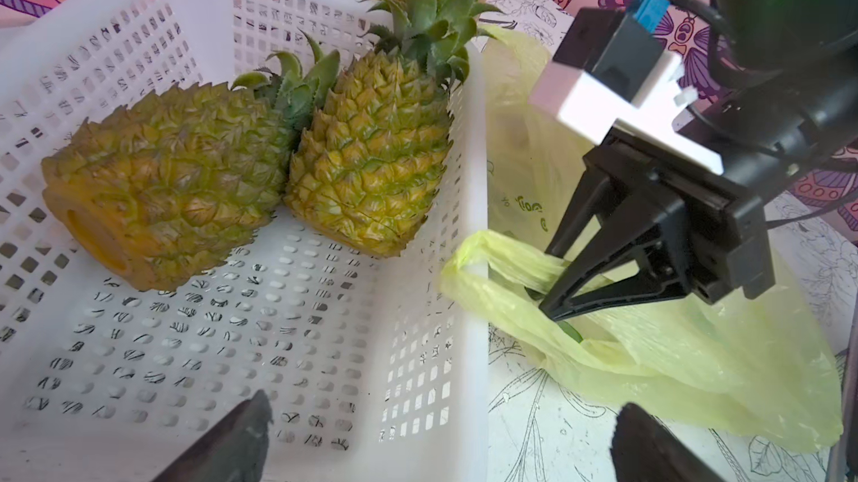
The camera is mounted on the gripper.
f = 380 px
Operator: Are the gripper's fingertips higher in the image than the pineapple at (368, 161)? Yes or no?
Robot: no
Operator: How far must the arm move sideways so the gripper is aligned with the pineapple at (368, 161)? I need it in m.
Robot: left 0.045
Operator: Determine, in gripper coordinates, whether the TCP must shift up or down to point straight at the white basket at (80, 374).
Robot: down
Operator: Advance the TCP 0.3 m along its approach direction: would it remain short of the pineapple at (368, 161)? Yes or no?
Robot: no
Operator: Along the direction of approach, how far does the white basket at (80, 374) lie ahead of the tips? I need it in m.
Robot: 0.088
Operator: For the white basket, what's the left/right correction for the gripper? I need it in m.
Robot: left 0.203
